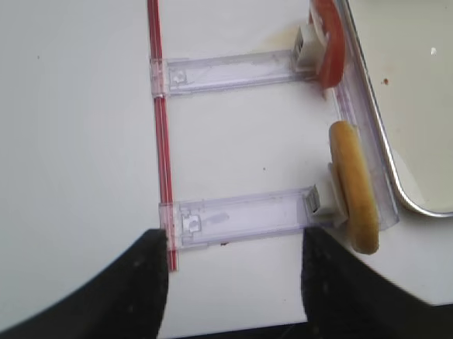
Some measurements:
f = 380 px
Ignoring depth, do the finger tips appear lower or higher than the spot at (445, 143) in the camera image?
Lower
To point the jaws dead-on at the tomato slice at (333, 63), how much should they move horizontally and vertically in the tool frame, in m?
0.081 m right, then 0.036 m up
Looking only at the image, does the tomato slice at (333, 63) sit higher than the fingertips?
Yes
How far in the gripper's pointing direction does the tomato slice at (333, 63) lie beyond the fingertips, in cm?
Roughly 21.0 cm
